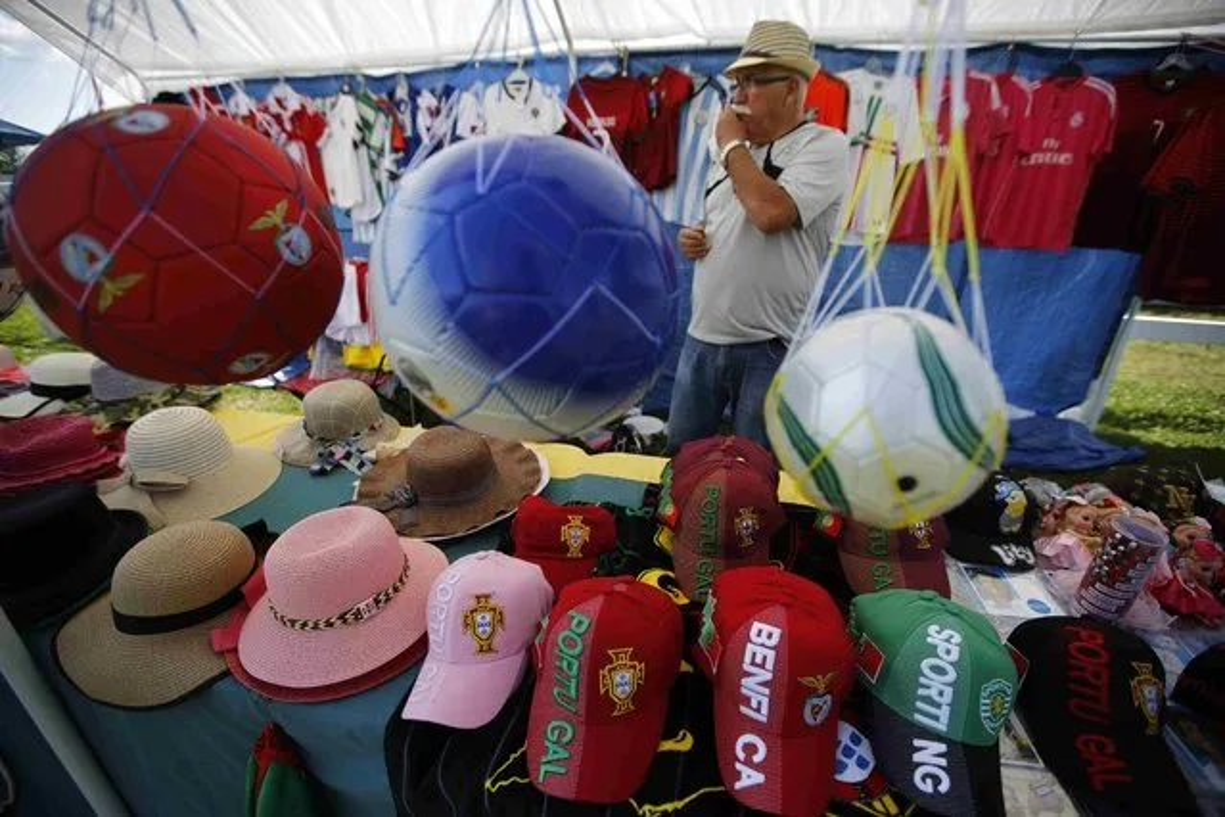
Question: How long would the striped straw hat at [158, 618] be if I held it up to a ruler? Roughly is fine.
Answer: 0.31 m

Question: Which one's further back, the green and white soccer ball at [888, 417] or the black baseball cap at [995, 526]?
Answer: the black baseball cap

Question: the blue soccer ball at [524, 286], width
Roughly is fine.
Answer: 0.24 m

Question: Between the striped straw hat at [158, 618] and the baseball cap at [602, 689], what's closest to the camera?
Answer: the baseball cap

Question: Looking at the green and white soccer ball at [888, 417], how wide is it? Roughly is fine.
Answer: 0.19 m

